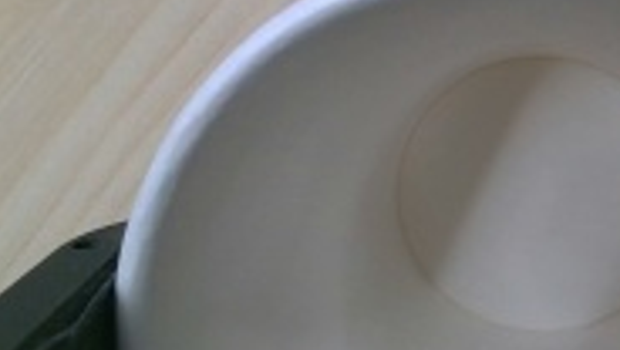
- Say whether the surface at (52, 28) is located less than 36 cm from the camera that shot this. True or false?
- true
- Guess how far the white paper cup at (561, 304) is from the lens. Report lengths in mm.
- 125 mm
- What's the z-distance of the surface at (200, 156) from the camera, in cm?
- 7.1 cm
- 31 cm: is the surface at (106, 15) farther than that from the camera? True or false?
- false
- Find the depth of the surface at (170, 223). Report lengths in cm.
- 7.5 cm
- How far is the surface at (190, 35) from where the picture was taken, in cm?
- 20.8 cm
